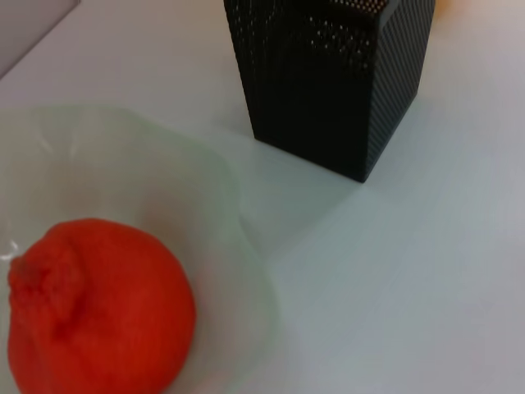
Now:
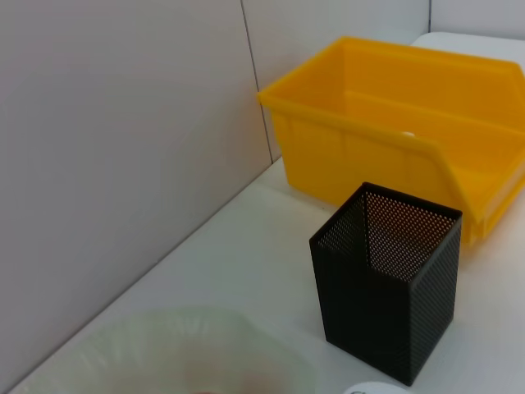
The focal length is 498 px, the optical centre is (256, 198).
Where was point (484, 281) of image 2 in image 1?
[455, 45]
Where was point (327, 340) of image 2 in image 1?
[256, 136]
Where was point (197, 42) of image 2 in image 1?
out of view
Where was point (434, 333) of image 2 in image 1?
[396, 111]
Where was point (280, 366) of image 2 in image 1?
[191, 171]
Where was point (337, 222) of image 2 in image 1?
out of view
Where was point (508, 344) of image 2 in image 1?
[486, 118]
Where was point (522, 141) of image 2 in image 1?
out of view
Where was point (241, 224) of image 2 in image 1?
[132, 0]
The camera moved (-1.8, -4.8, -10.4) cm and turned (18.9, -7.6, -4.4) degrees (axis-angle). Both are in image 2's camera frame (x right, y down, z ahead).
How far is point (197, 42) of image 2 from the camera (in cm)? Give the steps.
Match in image 1: out of view, so can't triangulate
Estimated depth ≈ 45.0 cm
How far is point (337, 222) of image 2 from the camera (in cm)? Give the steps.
Match in image 1: out of view, so can't triangulate
Estimated depth ≈ 34.6 cm
